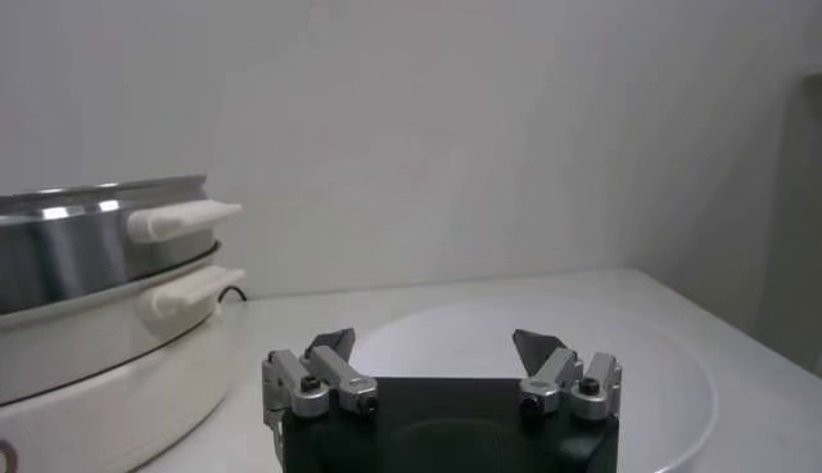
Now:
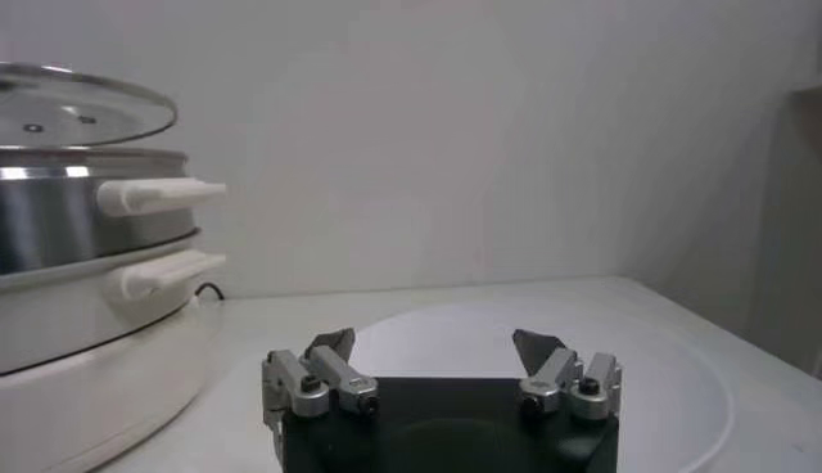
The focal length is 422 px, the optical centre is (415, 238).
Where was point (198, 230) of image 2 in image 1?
[218, 244]
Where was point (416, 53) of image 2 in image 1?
[419, 57]
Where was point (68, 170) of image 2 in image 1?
[101, 205]
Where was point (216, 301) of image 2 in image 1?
[239, 302]
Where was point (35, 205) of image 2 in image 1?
[74, 239]
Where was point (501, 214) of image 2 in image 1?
[508, 211]
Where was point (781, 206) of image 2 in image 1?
[791, 194]
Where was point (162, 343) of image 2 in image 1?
[190, 353]
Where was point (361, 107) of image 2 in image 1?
[368, 112]
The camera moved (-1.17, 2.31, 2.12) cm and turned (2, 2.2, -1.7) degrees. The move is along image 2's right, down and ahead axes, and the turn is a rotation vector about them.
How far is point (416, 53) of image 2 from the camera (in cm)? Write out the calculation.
Match in image 1: (419, 57)
Lens distortion: small
Without the rotation = (419, 57) rotated by (-2, -2.2, 1.7) degrees = (408, 74)
Parallax in y = 74 - 53 = 21 px
Pixels from centre = 74 - 238 = -164 px
Depth = (focal length * move down - pixels from centre * move ahead) / parallax = (422 * 2.31 - (-164) * 2.12) / 21 = (974.82 - (-347.68)) / 21 = 1322.5 / 21 = 63.0 cm
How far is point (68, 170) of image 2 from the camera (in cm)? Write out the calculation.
Match in image 1: (101, 205)
Lens distortion: small
Without the rotation = (101, 205) rotated by (-2, -2.2, 1.7) degrees = (77, 209)
Parallax in y = 209 - 170 = 39 px
Pixels from centre = 209 - 238 = -29 px
Depth = (focal length * move down - pixels from centre * move ahead) / parallax = (422 * 2.31 - (-29) * 2.12) / 39 = (974.82 - (-61.48)) / 39 = 1036.3 / 39 = 26.6 cm
